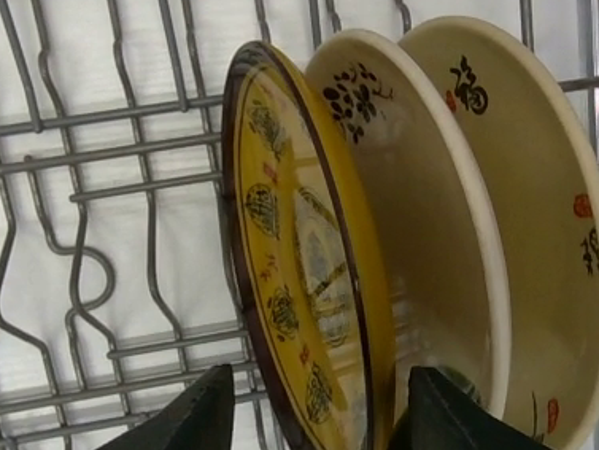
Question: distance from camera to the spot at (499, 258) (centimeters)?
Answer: ~14.1 cm

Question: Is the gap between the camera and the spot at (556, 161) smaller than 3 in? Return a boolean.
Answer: false

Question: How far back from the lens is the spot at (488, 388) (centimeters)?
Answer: ~14.7 cm

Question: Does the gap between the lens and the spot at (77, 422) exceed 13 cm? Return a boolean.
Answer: true

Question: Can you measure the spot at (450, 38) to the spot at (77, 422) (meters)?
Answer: ~0.223 m

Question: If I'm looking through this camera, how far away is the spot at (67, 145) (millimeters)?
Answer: ~265 mm

